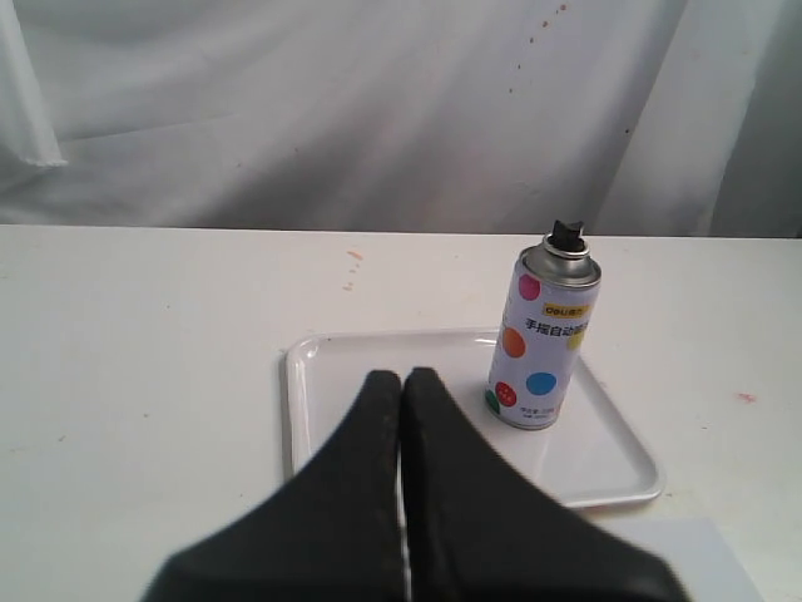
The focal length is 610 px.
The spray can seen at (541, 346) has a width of 6.0 cm.
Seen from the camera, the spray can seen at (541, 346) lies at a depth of 44.6 cm.
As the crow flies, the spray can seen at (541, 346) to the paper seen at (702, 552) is 16.5 cm.
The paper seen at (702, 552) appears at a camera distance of 40.6 cm.
